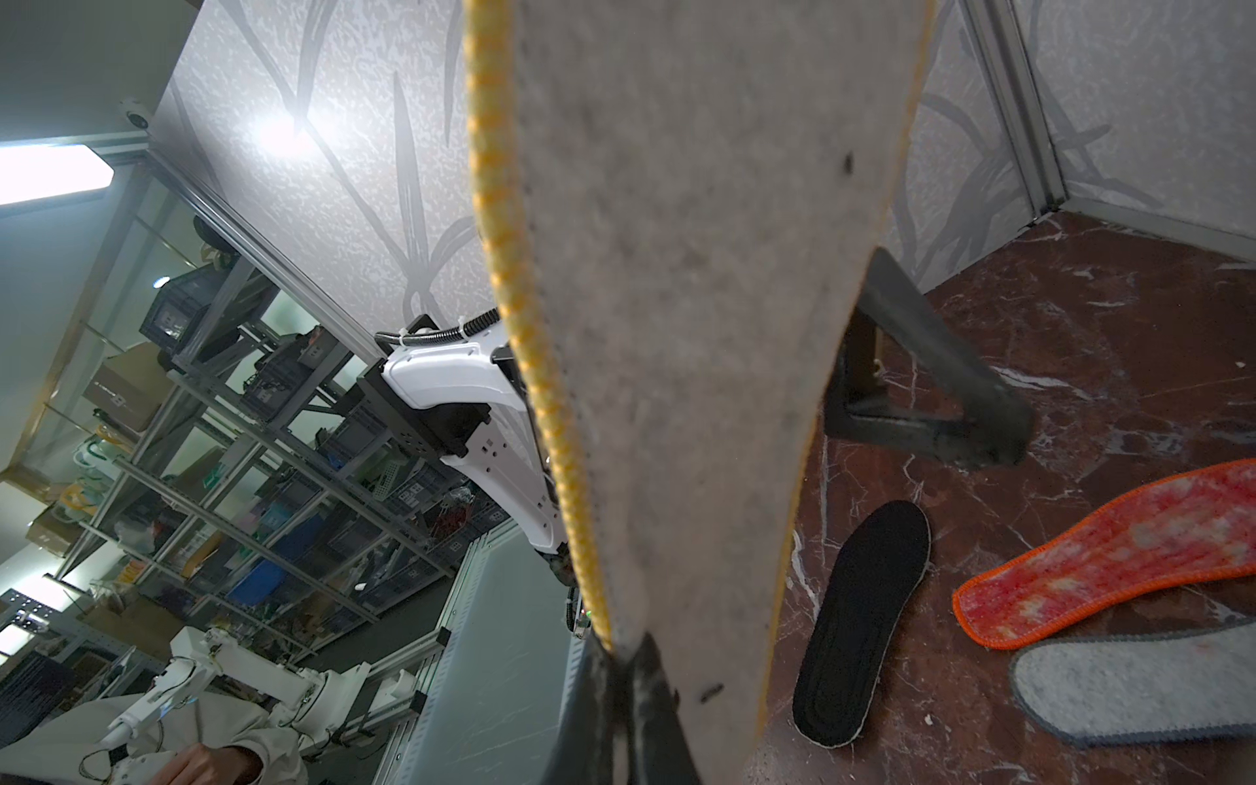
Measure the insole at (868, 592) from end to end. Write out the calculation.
Physical span ≈ 23.4 cm
Edge pixels: (810, 738), (905, 501)
Span in pixels = √((905 - 810)² + (738 - 501)²) = 255 px
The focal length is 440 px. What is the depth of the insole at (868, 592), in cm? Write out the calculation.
Depth = focal length · physical span / span in pixels = 440 · 23.4 / 255 = 40.4 cm
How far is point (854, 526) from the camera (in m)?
0.49
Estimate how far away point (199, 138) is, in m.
0.73
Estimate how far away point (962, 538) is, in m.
0.41
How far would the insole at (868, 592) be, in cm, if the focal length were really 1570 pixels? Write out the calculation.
Depth = focal length · physical span / span in pixels = 1570 · 23.4 / 255 = 144.1 cm
